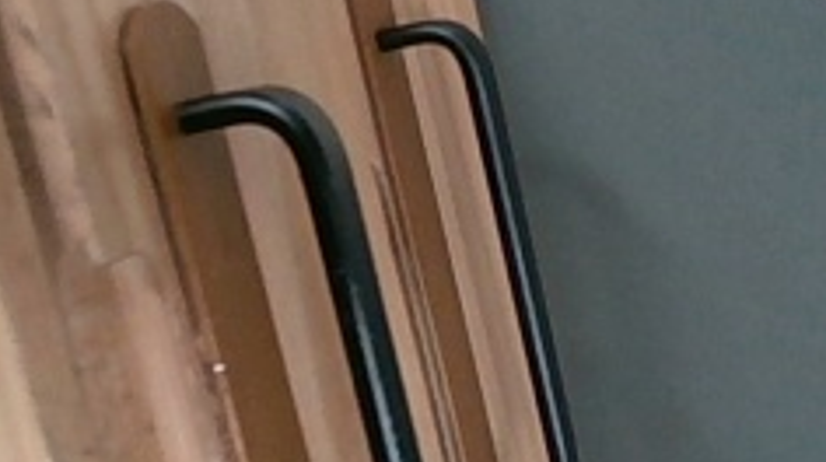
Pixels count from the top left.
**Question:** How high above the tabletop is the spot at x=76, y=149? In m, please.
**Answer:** 0.311 meters.

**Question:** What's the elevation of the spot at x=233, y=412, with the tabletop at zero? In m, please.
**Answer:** 0.286 meters.

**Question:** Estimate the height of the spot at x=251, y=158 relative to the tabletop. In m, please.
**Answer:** 0.251 meters.

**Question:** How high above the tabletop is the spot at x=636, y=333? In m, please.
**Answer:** 0.000 meters.

